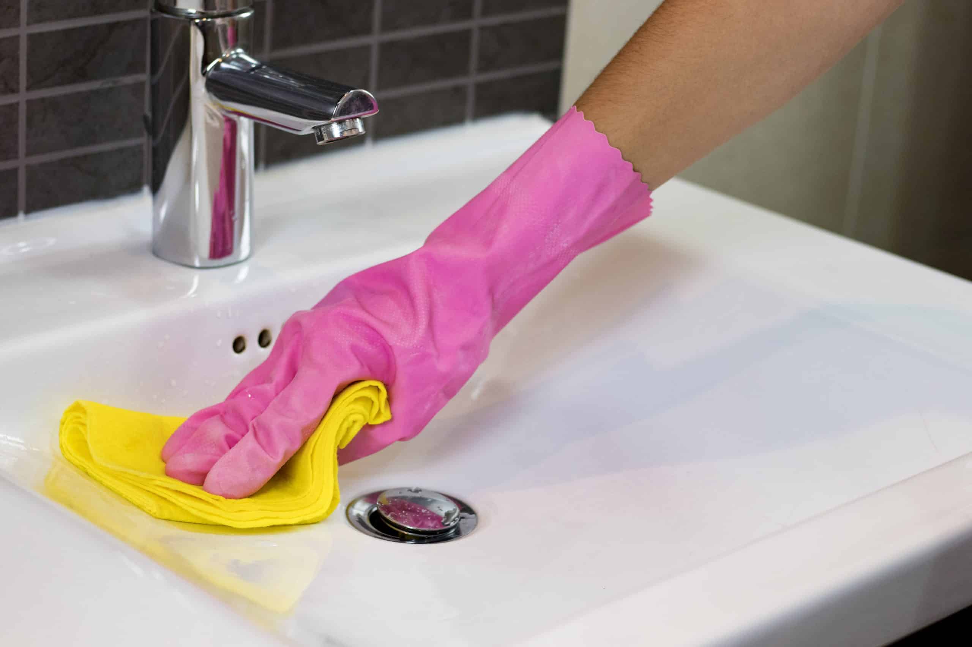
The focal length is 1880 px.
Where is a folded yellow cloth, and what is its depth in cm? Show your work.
Pixel: (177, 500)
Endpoints: (63, 454), (390, 419)
Apparent size = sqrt((390 - 63)^2 + (454 - 419)^2) = 329 px
True size: about 15.2 cm
Distance from the camera = focal length * true size / apparent size = 1880 * 15.2 / 329 = 86.9 cm
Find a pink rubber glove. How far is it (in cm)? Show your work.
Pixel: (419, 314)
Endpoints: (186, 481), (625, 162)
Apparent size = sqrt((625 - 186)^2 + (481 - 162)^2) = 543 px
True size: about 25.6 cm
Distance from the camera = focal length * true size / apparent size = 1880 * 25.6 / 543 = 88.6 cm
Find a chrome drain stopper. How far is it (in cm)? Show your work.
Pixel: (411, 516)
Endpoints: (347, 512), (477, 520)
Apparent size = sqrt((477 - 347)^2 + (520 - 512)^2) = 130 px
True size: about 6.4 cm
Distance from the camera = focal length * true size / apparent size = 1880 * 6.4 / 130 = 92.6 cm
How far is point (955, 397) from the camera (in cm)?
94.7
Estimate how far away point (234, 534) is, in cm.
86.1
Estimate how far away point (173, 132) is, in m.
0.96
